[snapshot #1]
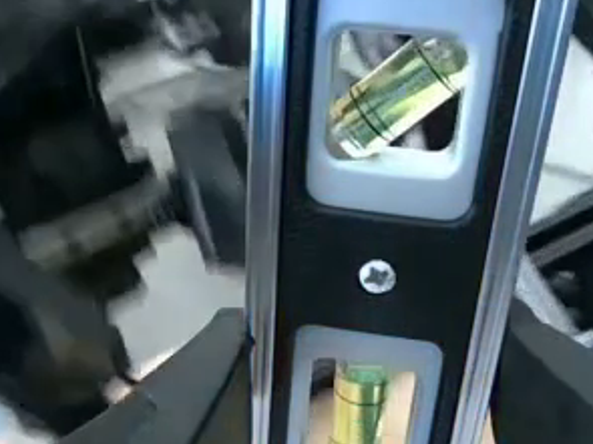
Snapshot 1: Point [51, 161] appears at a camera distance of 9.6 in.
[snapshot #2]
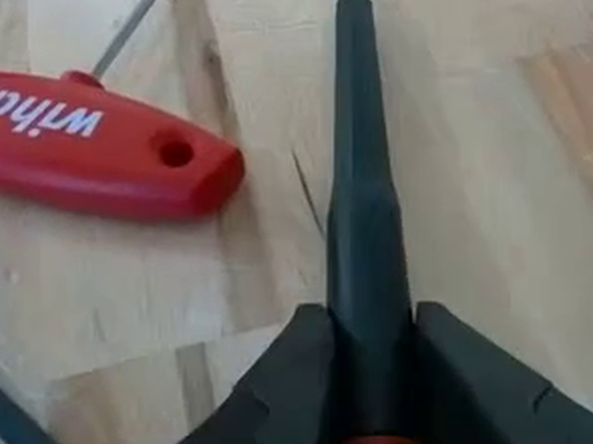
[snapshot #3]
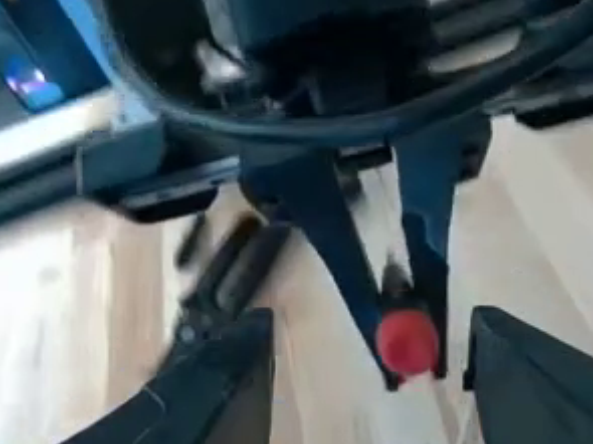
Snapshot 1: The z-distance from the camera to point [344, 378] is 3.9 in.
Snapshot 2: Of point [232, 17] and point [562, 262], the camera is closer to point [562, 262].
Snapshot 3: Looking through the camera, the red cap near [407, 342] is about 5.7 in away.
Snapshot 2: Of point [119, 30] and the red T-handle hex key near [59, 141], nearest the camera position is the red T-handle hex key near [59, 141].
